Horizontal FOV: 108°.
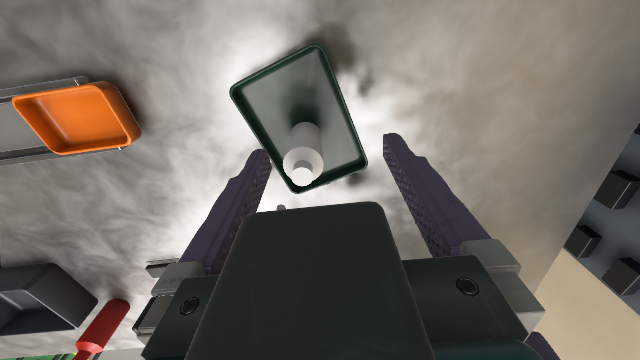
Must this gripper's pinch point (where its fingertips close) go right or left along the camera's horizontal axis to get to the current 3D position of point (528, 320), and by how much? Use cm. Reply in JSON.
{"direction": "right", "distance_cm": 4.9}

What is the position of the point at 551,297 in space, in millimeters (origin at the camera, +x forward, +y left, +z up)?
(610, -603, -306)

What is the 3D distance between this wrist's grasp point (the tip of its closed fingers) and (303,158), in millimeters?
34

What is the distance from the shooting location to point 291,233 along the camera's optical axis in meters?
0.04

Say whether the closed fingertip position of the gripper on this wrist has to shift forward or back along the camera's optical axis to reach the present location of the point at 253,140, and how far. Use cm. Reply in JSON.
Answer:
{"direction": "forward", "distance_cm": 10.4}

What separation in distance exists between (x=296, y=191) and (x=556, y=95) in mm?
301

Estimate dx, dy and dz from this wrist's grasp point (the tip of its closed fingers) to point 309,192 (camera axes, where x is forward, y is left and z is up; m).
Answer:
(0.145, 0.018, -0.037)

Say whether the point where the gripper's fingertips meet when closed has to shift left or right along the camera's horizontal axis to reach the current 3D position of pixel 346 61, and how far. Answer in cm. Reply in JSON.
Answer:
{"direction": "right", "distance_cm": 2.2}

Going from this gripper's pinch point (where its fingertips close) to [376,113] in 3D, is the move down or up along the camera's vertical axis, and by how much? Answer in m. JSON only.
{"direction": "up", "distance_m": 0.053}

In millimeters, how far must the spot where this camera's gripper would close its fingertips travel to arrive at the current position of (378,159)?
138

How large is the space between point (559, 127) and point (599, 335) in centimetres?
56.2

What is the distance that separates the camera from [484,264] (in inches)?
2.65

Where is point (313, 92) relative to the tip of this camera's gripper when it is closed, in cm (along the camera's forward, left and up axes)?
(7.3, 1.0, 7.0)

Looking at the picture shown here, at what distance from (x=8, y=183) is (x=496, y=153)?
0.61 m

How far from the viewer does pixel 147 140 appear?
270 millimetres

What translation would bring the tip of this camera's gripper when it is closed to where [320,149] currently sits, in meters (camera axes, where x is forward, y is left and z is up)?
(0.046, 0.003, 0.008)

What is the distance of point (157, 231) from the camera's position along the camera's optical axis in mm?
347

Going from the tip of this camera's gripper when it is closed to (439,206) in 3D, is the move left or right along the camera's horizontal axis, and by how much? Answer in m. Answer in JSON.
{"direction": "right", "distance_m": 0.043}

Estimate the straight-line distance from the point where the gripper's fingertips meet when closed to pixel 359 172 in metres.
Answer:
0.14

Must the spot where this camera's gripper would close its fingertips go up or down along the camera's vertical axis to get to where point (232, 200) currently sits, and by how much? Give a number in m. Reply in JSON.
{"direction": "down", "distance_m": 0.030}
